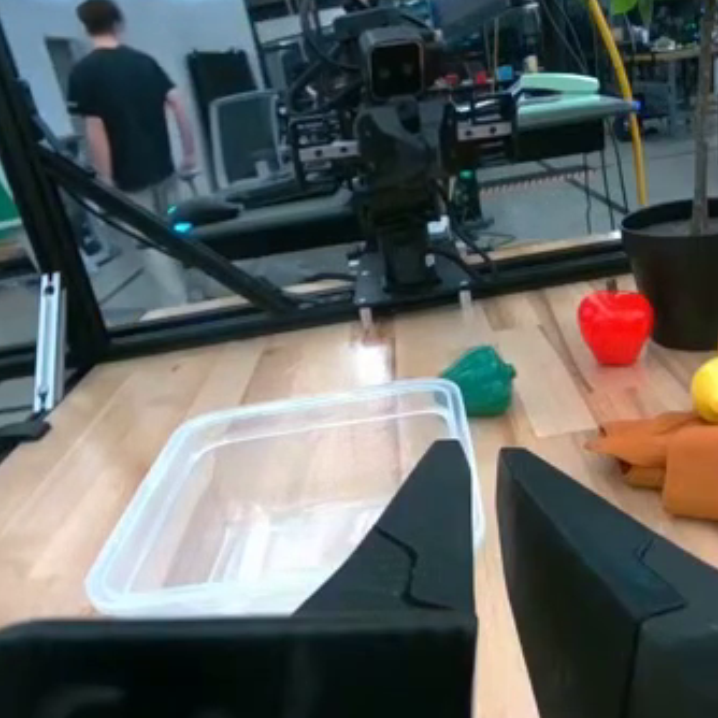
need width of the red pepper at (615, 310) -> about 52 millimeters
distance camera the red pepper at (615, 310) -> about 528 millimeters
